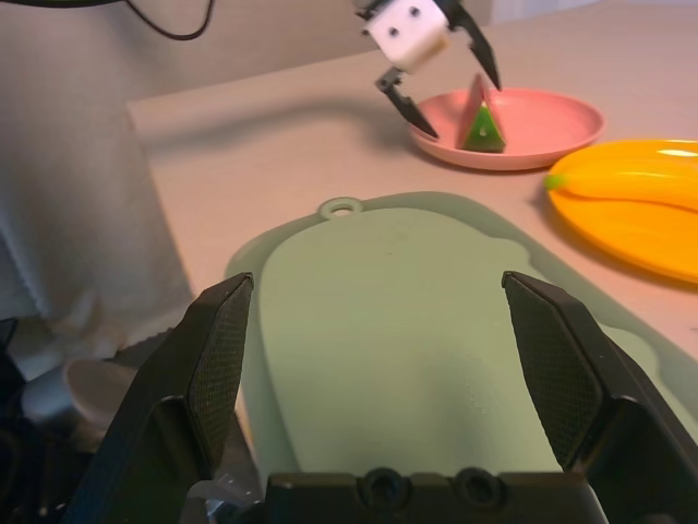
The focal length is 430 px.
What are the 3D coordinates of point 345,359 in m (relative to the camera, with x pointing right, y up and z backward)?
(0.001, -0.057, -0.251)

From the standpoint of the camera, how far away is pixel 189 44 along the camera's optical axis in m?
0.764

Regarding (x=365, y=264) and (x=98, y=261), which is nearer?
(x=365, y=264)

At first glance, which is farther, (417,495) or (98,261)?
(98,261)

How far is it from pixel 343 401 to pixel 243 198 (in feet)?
0.786

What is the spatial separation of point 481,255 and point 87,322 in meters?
0.892

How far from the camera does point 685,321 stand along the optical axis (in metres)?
0.251

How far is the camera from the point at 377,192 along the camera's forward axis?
0.393 m

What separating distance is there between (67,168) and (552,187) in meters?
0.784

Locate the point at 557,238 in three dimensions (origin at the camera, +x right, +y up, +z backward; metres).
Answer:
(0.161, 0.017, -0.320)

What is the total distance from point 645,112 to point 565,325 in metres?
0.490

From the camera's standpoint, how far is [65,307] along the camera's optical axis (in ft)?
2.856

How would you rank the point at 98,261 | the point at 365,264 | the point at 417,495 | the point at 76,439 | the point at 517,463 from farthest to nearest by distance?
1. the point at 98,261
2. the point at 76,439
3. the point at 365,264
4. the point at 517,463
5. the point at 417,495

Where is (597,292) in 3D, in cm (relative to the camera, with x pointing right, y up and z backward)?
(16.4, -1.9, -27.4)

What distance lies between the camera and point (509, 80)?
568 mm

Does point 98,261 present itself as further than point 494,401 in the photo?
Yes

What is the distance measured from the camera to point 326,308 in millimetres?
283

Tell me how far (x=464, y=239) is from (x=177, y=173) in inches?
12.05

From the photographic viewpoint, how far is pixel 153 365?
0.085 metres

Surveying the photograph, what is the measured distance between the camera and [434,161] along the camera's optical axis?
0.431 metres

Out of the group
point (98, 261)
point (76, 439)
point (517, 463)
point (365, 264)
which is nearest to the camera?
point (517, 463)

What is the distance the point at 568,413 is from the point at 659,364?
190 mm

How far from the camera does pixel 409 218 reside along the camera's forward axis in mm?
350
